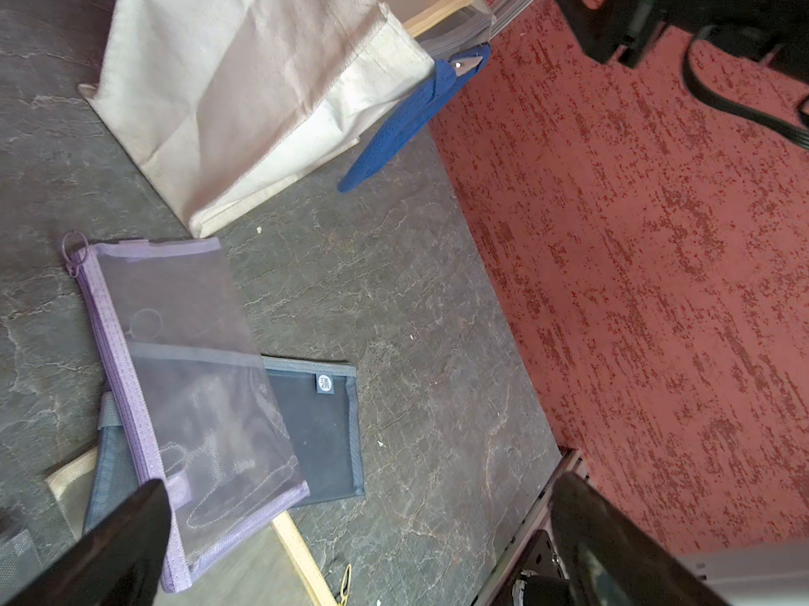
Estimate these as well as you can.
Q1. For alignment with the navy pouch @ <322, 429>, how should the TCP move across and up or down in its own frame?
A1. It's 3.8 cm left and 20.2 cm down.

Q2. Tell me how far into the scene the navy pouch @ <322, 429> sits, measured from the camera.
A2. About 36.9 cm.

